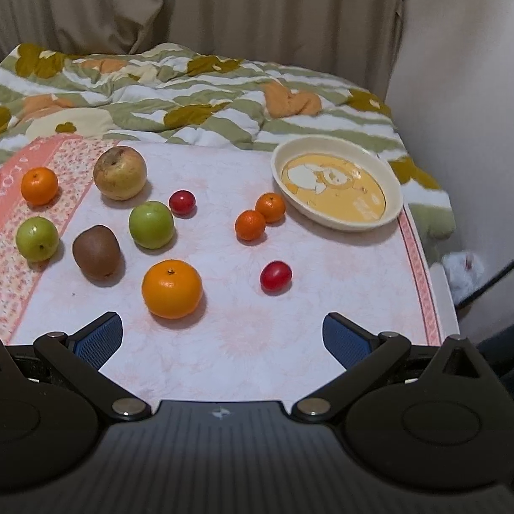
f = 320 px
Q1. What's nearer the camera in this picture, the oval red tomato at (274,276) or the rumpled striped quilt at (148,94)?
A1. The oval red tomato.

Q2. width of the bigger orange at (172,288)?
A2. 2.3 inches.

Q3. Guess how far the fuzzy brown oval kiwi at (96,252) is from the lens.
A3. 12.3 inches.

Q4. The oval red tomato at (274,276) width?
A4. 1.4 inches.

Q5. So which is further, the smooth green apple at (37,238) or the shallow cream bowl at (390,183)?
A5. The shallow cream bowl.

